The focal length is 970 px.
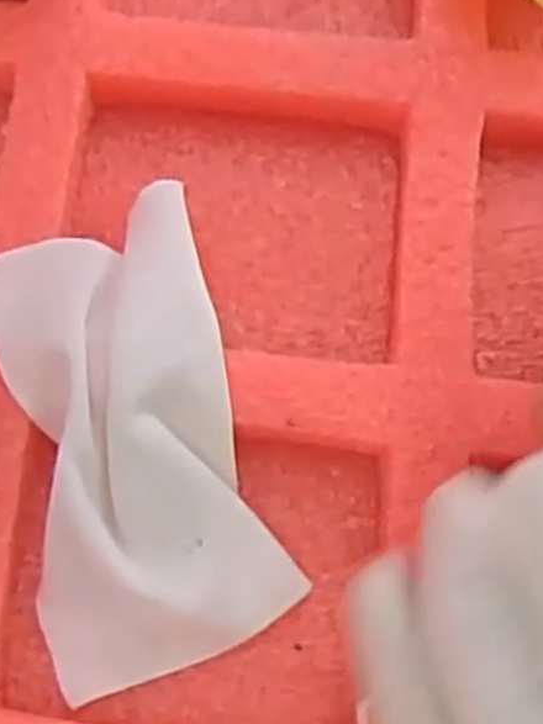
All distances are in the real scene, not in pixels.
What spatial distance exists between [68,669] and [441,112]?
127 millimetres

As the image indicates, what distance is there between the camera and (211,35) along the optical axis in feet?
0.664

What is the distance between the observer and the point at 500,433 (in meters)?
0.176

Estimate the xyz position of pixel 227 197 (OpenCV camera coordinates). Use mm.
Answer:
(-9, -33, 201)

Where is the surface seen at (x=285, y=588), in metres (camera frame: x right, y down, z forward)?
(0.003, 0.040, 0.169)

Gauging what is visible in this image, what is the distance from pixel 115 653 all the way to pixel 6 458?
0.130 feet

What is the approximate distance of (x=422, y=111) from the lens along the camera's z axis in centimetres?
19.8

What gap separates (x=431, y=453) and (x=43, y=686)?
8.1 centimetres

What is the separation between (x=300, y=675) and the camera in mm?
169

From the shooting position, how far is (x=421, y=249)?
188 millimetres

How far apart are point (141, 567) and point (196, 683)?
0.023 metres

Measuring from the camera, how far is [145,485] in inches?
6.52

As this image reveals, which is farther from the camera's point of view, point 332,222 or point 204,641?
point 332,222

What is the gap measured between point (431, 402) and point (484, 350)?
0.022 meters

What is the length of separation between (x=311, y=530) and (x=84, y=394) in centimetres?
4.9

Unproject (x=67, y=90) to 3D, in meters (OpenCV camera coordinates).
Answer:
(-0.040, -0.053, 0.195)

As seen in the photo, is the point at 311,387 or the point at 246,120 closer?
the point at 311,387

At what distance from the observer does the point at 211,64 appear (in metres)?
0.199

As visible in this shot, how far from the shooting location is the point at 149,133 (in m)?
0.206

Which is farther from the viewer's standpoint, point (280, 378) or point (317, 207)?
point (317, 207)

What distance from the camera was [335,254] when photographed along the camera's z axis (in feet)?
0.648
